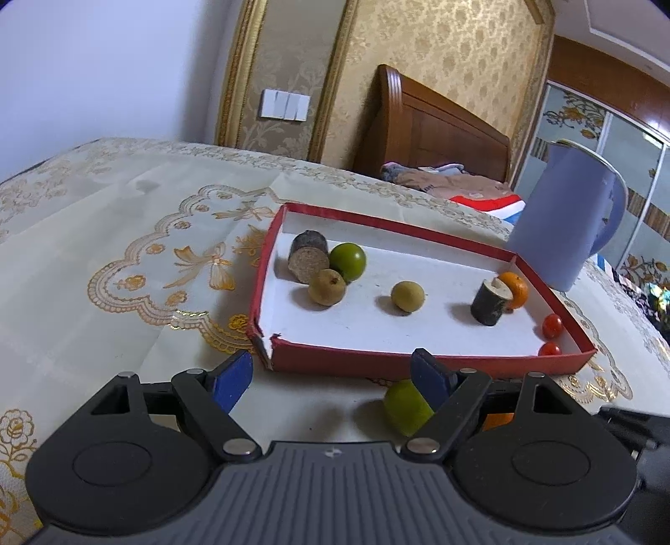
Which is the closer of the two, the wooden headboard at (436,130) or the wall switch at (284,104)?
The wall switch

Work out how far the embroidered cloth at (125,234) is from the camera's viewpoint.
0.260 m

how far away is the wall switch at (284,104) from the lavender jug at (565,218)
0.838 m

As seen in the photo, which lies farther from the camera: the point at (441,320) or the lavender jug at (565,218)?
The lavender jug at (565,218)

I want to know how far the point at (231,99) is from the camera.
0.745 m

